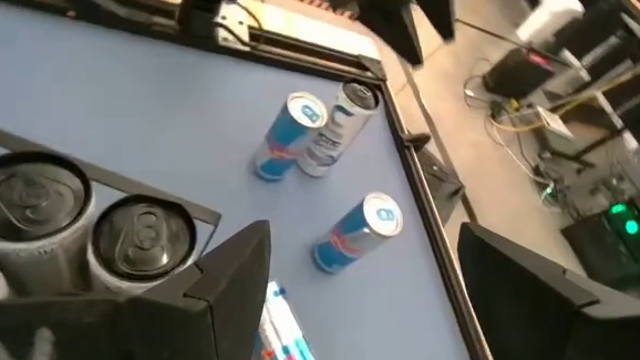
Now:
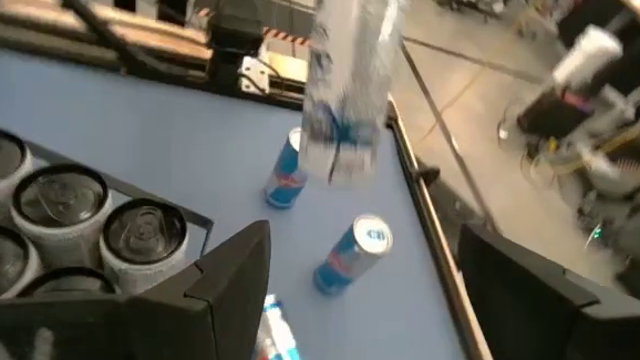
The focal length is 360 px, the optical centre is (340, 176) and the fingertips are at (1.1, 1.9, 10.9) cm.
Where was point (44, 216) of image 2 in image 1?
[7, 226]
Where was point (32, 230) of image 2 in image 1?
out of view
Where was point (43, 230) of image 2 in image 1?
[9, 245]
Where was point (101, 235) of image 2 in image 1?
[89, 246]
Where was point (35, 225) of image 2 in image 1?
out of view
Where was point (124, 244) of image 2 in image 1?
[121, 256]
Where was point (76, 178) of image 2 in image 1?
[45, 171]
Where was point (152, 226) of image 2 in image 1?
[154, 230]
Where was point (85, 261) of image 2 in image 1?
[66, 279]
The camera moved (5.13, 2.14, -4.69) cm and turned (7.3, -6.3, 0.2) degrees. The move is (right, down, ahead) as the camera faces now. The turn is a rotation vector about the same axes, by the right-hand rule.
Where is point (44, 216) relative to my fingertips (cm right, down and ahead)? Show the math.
Same point in image 1: (7, 226)
Lens distortion: small
Corrected for the turn = (7, 226) rotated by (-7.3, 6.3, -0.2) degrees = (67, 268)
Disparity in y = 268 − 216 = 52 px
Pixels from centre = 268 − 176 = 92 px
Depth = (focal length × move down − pixels from centre × move ahead) ÷ disparity = (360 × 2.14 − 92 × (-4.69)) ÷ 52 = (770.4 − (-431.48)) ÷ 52 = 1201.88 ÷ 52 = 23.1 cm
Right of the camera ≈ -19.3 cm
Down from the camera ≈ 2.6 cm
From the fingertips = (right, down, depth) − fingertips = (-19.3, 2.6, 23.1) − (1.1, 1.9, 10.9) = (-20.4, 0.7, 12.2) cm
Between the fingers? no
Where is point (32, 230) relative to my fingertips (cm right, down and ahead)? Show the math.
Same point in image 1: out of view, so can't triangulate
Depth by eye ≈ 22.6 cm
Right of the camera ≈ -19.6 cm
Down from the camera ≈ 3.5 cm
From the fingertips = (right, down, depth) − fingertips = (-19.6, 3.5, 22.6) − (1.1, 1.9, 10.9) = (-20.7, 1.6, 11.7) cm
Between the fingers? no
